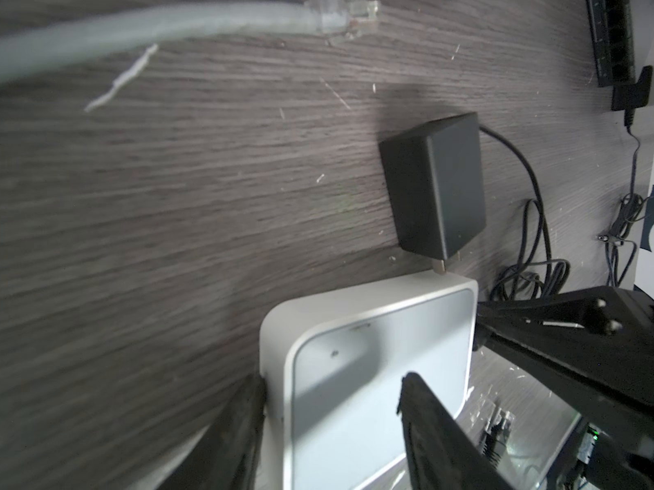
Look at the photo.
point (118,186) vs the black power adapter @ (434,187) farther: The black power adapter @ (434,187).
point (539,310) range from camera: 163 millimetres.
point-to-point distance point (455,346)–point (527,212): 127 millimetres.
